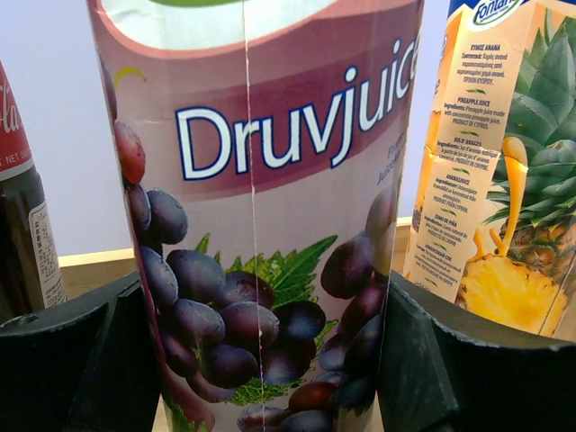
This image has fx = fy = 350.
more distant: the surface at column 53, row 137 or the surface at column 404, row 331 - The surface at column 53, row 137
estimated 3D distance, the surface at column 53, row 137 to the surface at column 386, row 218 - 11.9in
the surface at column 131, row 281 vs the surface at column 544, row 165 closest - The surface at column 131, row 281
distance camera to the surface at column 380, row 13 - 2.4in
